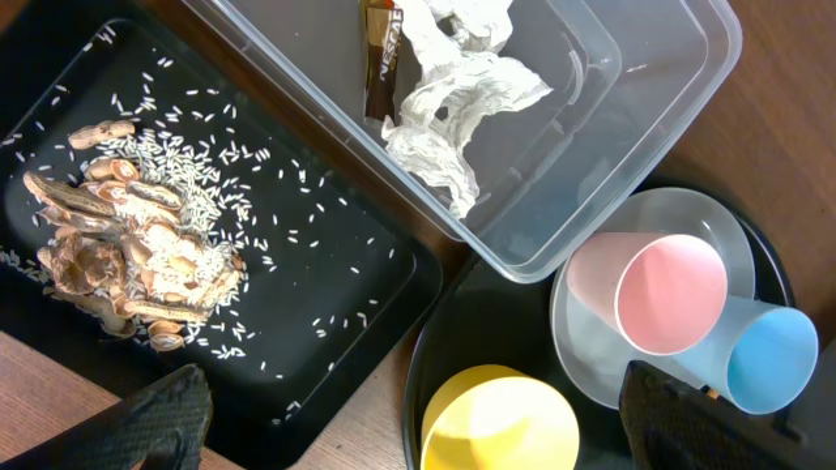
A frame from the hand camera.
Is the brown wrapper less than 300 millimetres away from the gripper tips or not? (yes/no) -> yes
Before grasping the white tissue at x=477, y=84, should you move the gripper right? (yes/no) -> yes
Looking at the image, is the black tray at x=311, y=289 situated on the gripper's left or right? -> I'm going with left.
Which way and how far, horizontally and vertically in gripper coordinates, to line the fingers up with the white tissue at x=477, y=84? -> It's 39 millimetres right and 38 millimetres up.
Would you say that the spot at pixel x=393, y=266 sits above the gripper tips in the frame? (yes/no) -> Yes.
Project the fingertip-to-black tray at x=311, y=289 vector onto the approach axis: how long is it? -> Around 184 millimetres to go.
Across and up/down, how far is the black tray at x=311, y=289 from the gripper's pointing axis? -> Move the gripper 77 millimetres left and 95 millimetres down.
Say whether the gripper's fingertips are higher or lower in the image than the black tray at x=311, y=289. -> In the image, the gripper's fingertips appear lower than the black tray at x=311, y=289.
